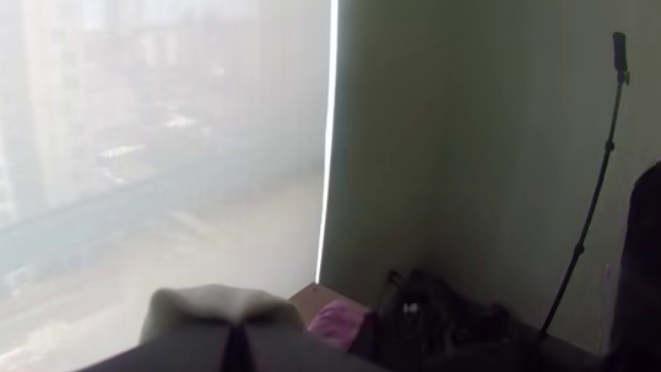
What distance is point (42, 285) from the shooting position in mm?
570

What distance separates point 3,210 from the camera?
0.49 metres

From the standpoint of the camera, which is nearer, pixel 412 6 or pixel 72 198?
pixel 72 198

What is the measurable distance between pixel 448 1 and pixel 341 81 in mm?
804

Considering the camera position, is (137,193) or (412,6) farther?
(412,6)

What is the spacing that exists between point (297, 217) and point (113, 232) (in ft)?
1.70

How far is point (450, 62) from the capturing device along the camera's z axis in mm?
1697

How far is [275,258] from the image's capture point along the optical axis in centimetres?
107.2

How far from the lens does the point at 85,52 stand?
539 mm

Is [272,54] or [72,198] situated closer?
[72,198]

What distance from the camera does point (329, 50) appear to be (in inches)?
40.14

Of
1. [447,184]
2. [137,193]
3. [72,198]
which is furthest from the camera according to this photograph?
[447,184]

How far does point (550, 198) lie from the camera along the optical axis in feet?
5.41

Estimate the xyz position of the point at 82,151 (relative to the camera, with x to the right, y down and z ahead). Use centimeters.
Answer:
(-38.4, -5.9, 58.1)

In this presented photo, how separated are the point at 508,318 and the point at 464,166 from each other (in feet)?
2.50

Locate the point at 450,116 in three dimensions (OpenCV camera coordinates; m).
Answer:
(0.539, -0.306, 1.804)

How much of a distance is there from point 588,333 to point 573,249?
0.45 m

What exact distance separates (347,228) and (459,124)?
31.68 inches

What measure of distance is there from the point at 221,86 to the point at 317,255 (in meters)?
0.62

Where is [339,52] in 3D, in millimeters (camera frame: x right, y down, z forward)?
(32, -342, 1054)

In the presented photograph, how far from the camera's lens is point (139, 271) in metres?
0.73

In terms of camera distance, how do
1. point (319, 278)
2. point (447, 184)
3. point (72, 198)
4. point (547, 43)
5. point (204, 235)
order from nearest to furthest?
point (72, 198) < point (204, 235) < point (319, 278) < point (547, 43) < point (447, 184)

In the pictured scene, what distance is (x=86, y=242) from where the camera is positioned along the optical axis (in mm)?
626
